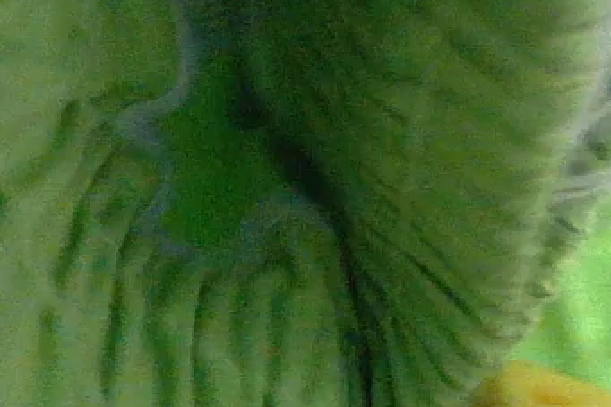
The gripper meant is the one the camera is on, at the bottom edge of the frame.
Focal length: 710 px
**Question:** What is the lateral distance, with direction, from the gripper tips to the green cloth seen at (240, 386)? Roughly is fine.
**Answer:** Left: 15 millimetres.

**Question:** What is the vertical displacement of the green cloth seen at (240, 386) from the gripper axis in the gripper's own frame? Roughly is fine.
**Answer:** Up: 18 millimetres.

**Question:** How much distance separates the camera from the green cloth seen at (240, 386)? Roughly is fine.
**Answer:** 71 millimetres.

